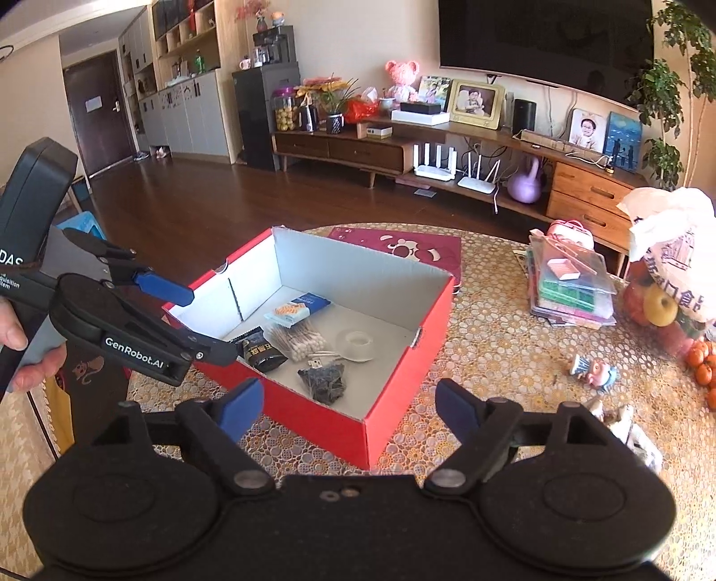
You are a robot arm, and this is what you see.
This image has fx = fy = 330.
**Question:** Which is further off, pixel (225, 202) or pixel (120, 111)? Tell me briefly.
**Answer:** pixel (120, 111)

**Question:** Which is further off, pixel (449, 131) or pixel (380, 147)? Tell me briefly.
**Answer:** pixel (380, 147)

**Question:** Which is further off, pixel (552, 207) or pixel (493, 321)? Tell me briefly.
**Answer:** pixel (552, 207)

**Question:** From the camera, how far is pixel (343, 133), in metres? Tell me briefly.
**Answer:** Maybe 1.91 meters.

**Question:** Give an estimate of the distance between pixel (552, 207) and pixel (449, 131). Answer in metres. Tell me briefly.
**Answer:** approx 0.67 meters

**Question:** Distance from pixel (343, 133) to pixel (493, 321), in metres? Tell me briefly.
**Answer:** Best guess: 1.86 meters.

